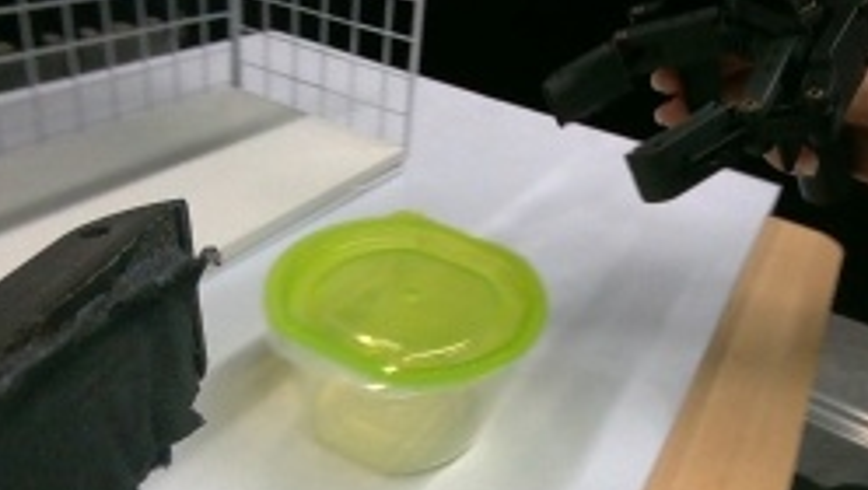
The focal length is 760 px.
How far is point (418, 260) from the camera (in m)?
0.32
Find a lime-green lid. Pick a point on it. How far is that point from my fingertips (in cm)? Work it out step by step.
Where the fingertips would meet: pixel (562, 257), depth ≈ 11.4 cm
Lime-green lid: pixel (411, 302), depth ≈ 28.9 cm
Ahead = object depth - fingertip depth = 28.9 - 11.4 = 17.5 cm
Right of the fingertips ≈ -4.2 cm
Down from the fingertips ≈ 2.9 cm
Straight-line distance = √(ahead² + right² + down²) = √(17.5² + (-4.2)² + 2.9²) = 18.2 cm
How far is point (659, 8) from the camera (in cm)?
34.8
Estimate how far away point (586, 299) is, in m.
0.41
